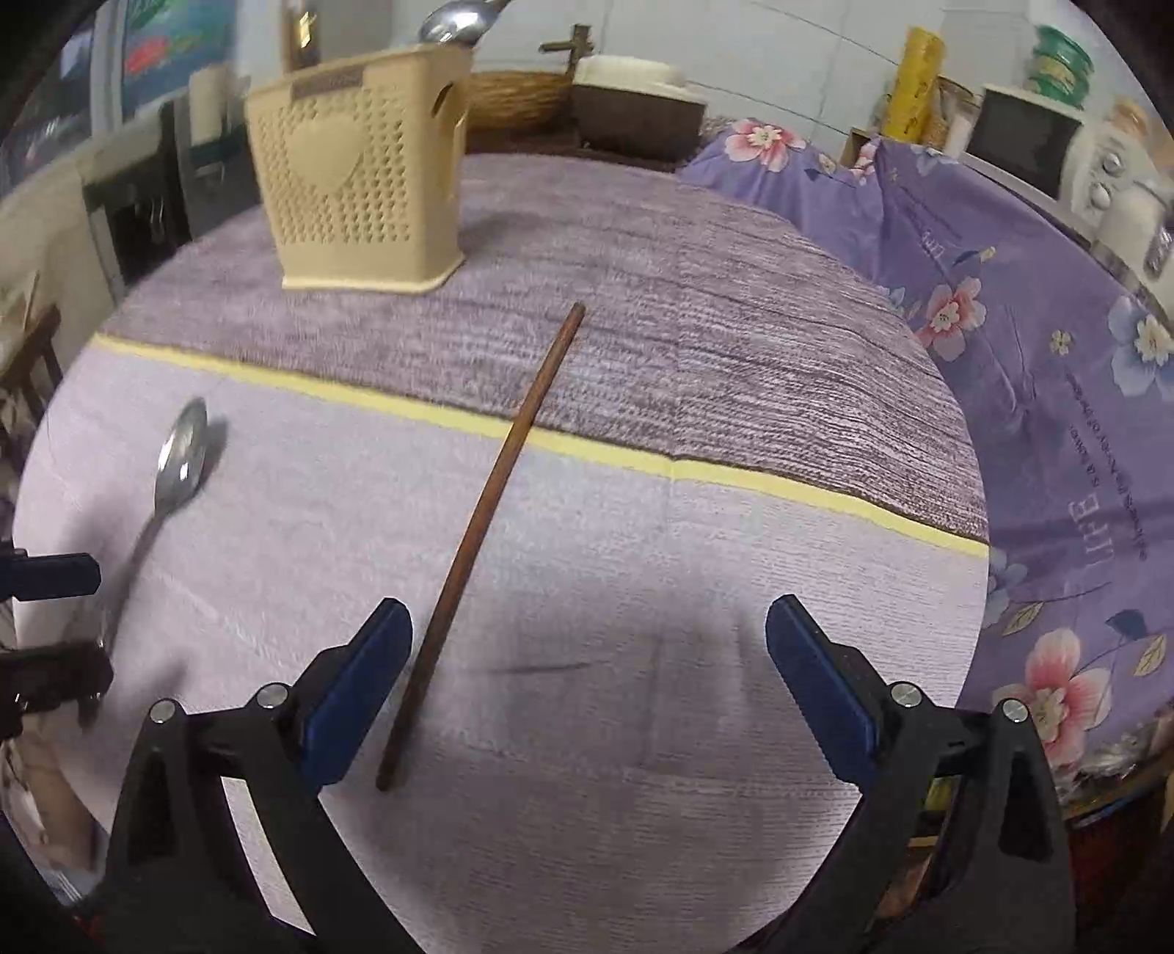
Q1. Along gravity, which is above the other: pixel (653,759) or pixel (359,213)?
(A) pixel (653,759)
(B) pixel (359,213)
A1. B

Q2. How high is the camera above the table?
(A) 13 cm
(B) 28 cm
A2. A

